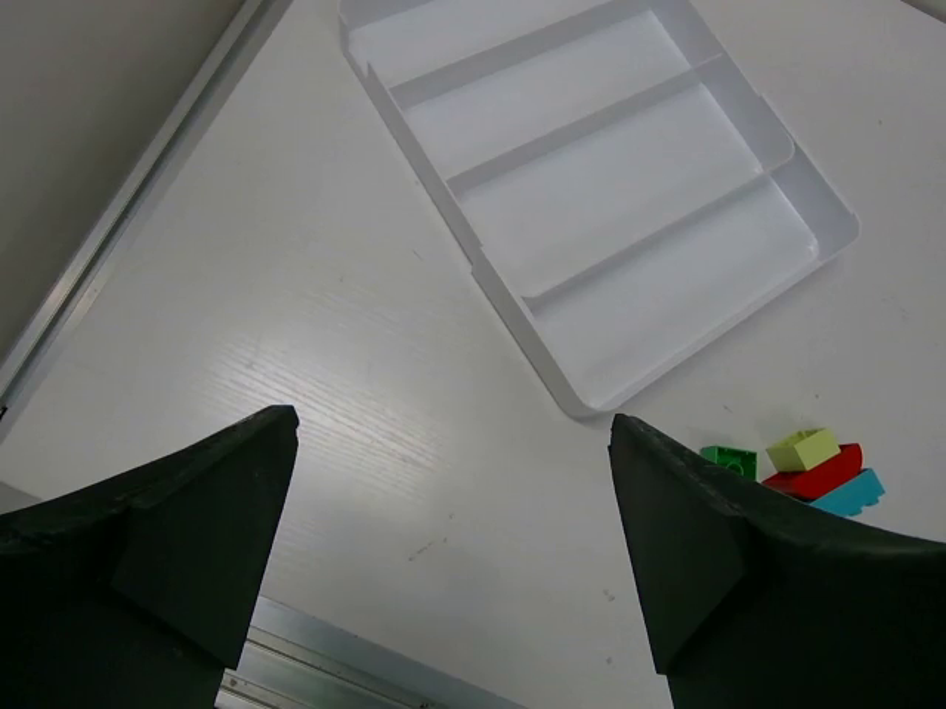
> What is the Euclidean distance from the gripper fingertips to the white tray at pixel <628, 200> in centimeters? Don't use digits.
thirty-five centimetres
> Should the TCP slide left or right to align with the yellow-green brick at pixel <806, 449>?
right
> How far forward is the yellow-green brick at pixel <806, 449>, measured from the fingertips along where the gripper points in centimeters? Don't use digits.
twelve centimetres
